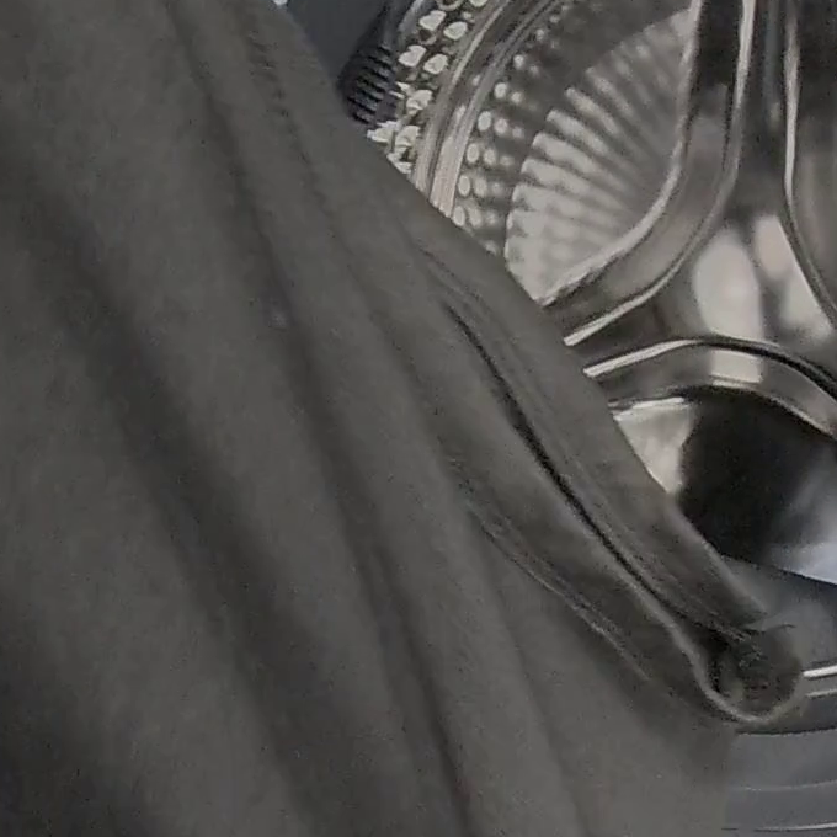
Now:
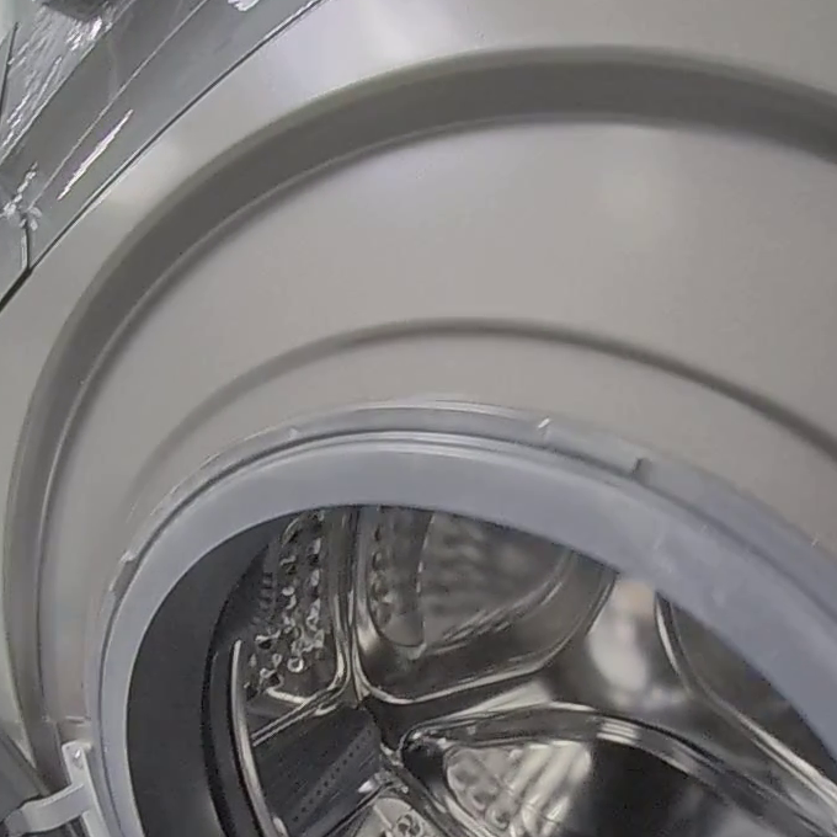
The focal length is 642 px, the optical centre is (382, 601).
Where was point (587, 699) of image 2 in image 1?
[697, 334]
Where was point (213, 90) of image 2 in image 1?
out of view
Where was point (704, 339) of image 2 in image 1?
out of view
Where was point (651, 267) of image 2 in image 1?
out of view
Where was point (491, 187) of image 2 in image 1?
out of view
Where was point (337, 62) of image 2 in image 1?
out of view
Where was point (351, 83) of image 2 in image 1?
out of view
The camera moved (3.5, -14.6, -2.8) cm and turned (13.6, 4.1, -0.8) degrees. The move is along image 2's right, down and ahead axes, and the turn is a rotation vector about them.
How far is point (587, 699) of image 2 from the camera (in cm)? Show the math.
Match in image 1: (697, 334)
Lens distortion: too large to triangulate
Depth ≈ 44.3 cm
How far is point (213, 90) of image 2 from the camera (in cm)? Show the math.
Match in image 1: out of view, so can't triangulate
Depth ≈ 14.2 cm
